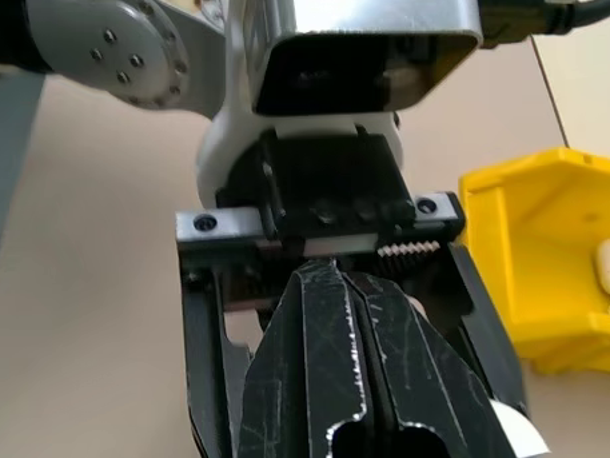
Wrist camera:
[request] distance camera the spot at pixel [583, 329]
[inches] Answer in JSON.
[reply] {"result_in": 9.8}
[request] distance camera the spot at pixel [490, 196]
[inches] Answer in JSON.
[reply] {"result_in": 12.5}
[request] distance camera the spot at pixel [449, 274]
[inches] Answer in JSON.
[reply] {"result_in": 5.6}
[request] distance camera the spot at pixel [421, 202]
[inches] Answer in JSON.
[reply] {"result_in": 5.7}
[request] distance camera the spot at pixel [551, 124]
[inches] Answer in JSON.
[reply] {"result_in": 17.3}
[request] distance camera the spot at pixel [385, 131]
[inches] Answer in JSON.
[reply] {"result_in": 6.1}
